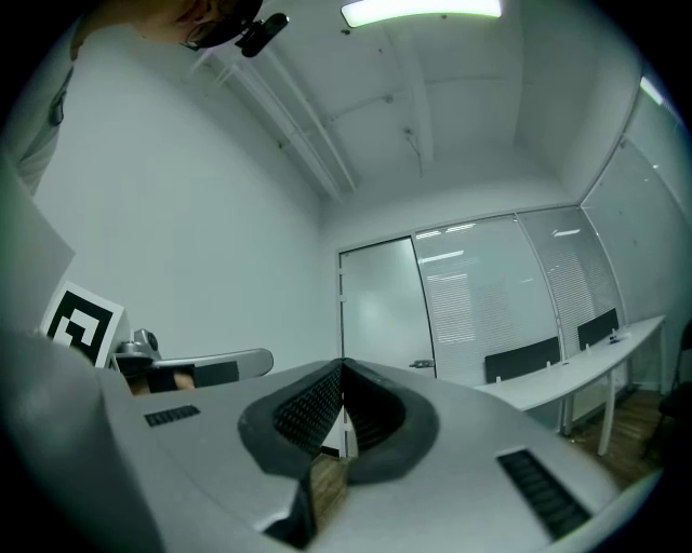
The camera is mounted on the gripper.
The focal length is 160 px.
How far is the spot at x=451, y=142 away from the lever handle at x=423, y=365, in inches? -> 118.5 in.
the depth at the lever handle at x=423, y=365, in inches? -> 50.6 in.
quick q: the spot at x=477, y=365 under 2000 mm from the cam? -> Yes.
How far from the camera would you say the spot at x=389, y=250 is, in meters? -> 1.831 m.
